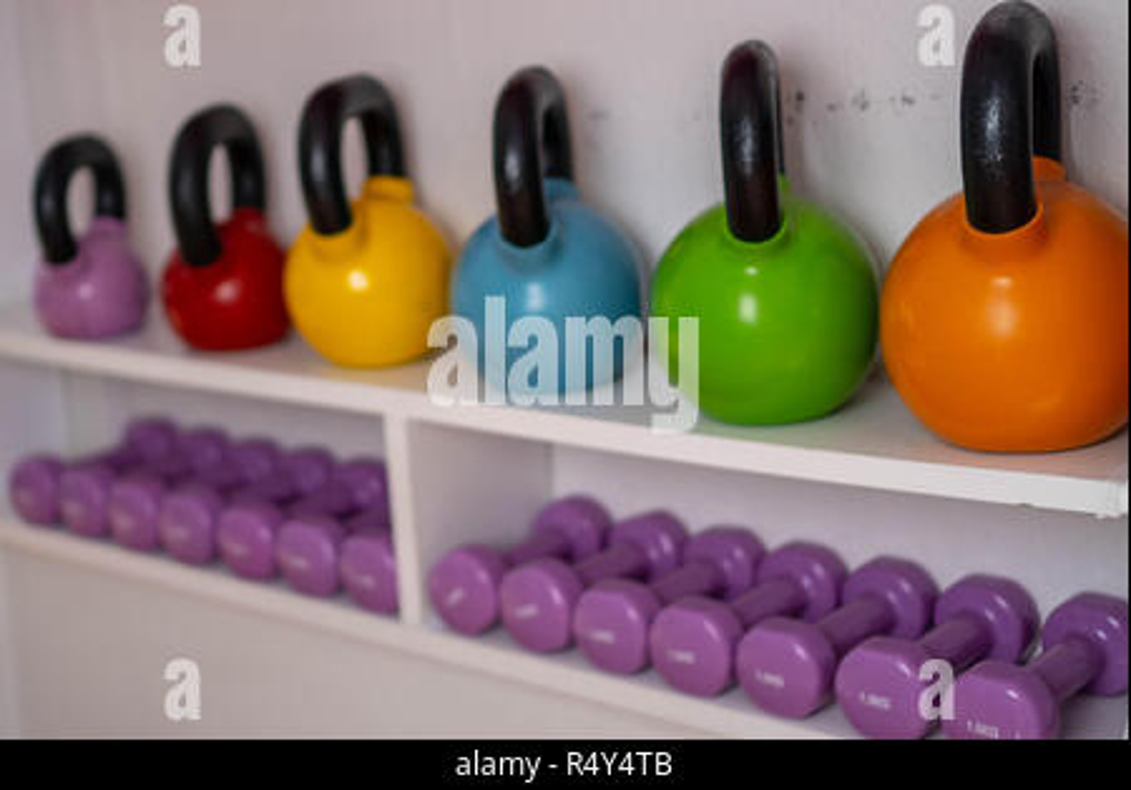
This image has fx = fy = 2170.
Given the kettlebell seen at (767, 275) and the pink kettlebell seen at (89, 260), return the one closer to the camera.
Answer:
the kettlebell
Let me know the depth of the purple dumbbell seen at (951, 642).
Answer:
approx. 5.1 feet
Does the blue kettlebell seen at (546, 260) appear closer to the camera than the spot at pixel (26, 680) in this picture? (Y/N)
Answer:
Y
